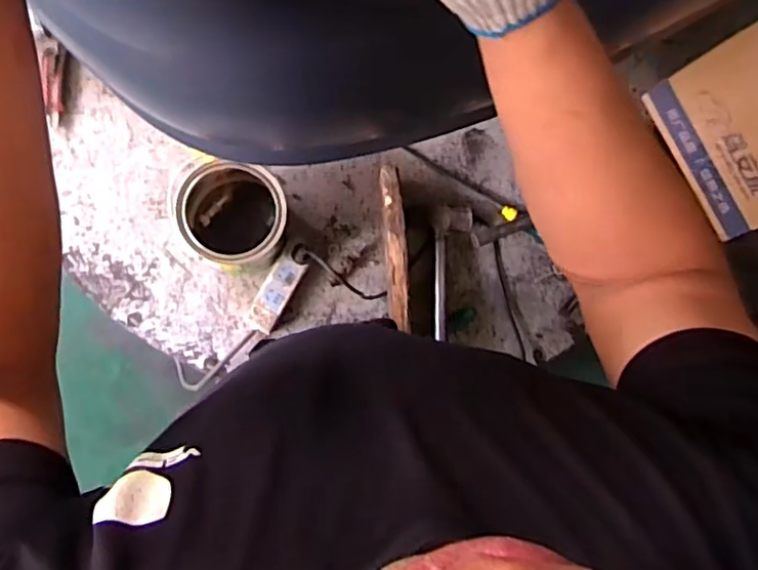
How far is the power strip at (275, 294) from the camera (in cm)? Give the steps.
Edge pixels: (294, 260), (254, 329)
Real size ~ 13.5 cm
Size in the image = sqrt((294 - 254)**2 + (329 - 260)**2) = 80 px
Focal length ~ 620 px
Depth = focal length * real size / size in the image = 620 * 13.5 / 80 = 104.6 cm
